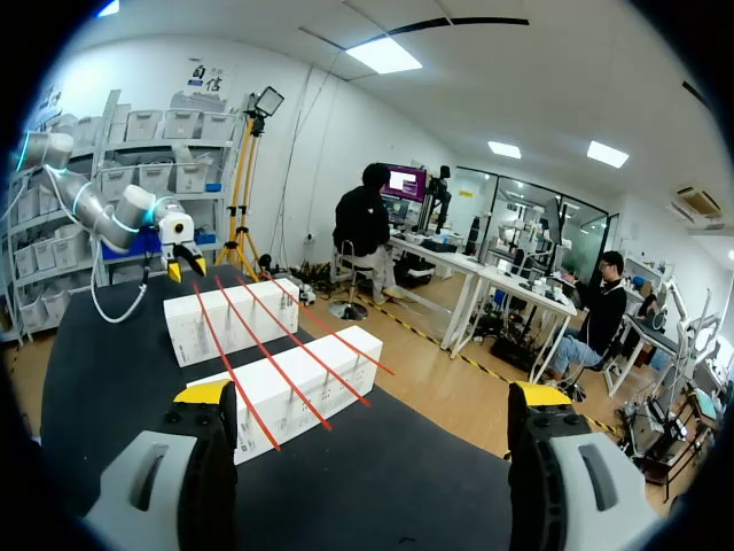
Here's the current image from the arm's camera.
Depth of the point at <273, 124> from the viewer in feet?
Approximately 6.6 feet
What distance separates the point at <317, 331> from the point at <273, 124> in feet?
Approximately 7.0 feet
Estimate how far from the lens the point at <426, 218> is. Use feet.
Approximately 10.2 feet
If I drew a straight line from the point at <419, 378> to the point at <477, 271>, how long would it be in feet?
Approximately 2.8 feet
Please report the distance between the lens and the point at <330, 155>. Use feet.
Approximately 9.0 feet
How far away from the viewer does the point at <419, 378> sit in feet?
Approximately 5.1 feet
